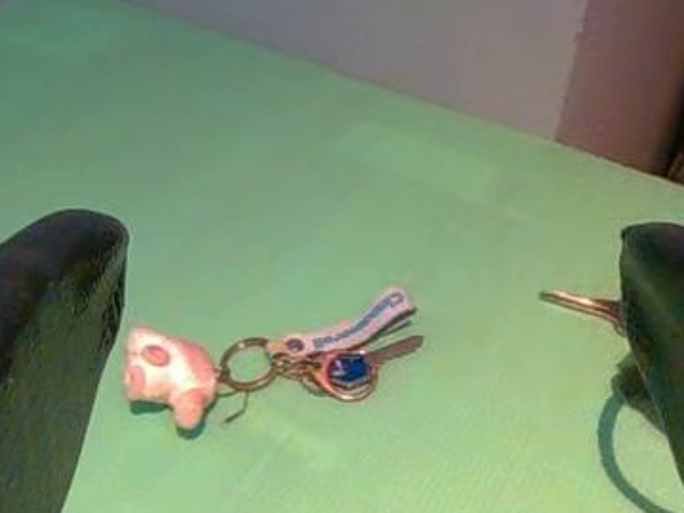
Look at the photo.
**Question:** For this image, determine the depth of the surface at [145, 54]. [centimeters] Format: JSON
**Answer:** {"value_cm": 52}

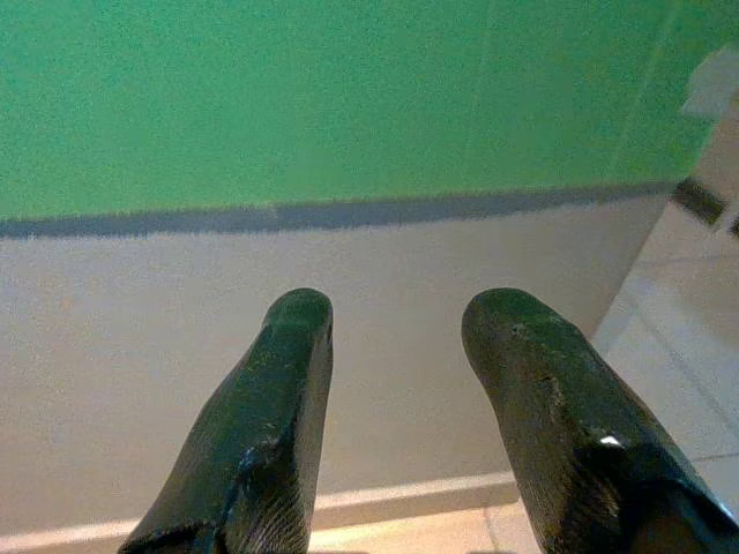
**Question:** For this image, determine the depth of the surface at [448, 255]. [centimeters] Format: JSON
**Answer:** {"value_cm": 40}

